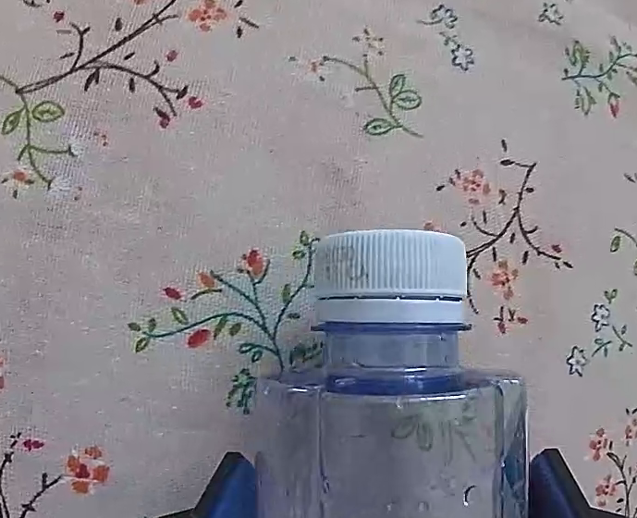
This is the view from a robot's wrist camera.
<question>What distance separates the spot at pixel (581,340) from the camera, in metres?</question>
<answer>Roughly 0.174 m</answer>
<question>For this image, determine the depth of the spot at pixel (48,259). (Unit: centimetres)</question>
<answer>Roughly 12.6 cm</answer>
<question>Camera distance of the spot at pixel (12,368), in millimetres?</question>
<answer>Roughly 120 mm</answer>
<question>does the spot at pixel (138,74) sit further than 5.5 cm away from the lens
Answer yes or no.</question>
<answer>Yes</answer>
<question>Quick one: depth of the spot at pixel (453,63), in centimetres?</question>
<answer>Roughly 16.9 cm</answer>
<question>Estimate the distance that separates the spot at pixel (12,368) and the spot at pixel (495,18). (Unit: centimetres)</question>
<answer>Roughly 17.8 cm</answer>
